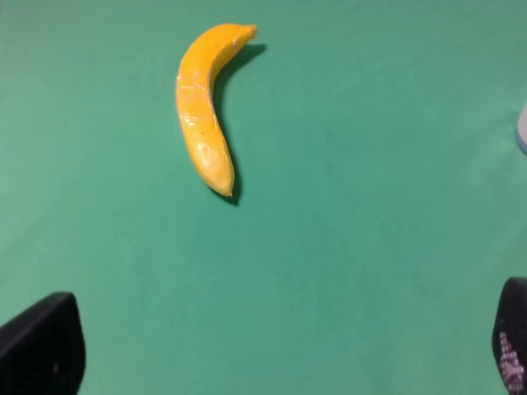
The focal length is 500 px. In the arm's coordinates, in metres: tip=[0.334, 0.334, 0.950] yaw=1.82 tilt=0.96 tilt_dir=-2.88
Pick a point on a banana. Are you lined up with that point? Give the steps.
Banana: pixel (202, 108)
Where the gripper would land if lowered vertically: below the picture
Offset right in the picture ≈ -0.058 m
Offset up in the picture ≈ 0.240 m
Picture right, in the arm's axes = (cos(yaw), sin(yaw)) = (cos(1.82), sin(1.82)) = (-0.247, 0.969)
Picture up, in the arm's axes = (-sin(yaw), cos(yaw)) = (-0.969, -0.247)
Move = offset right × picture right + offset up × picture up = -0.058 × (-0.247, 0.969) + 0.240 × (-0.969, -0.247) = (-0.218, -0.115) m
Goal = tip + move = (0.334, 0.334) + (-0.218, -0.115) = (0.116, 0.219) m
Distance to move = √((-0.218)² + (-0.115)²) = 0.246 m
Lined up (within 0.02 m)? 0.246 ≥ 0.02, so no
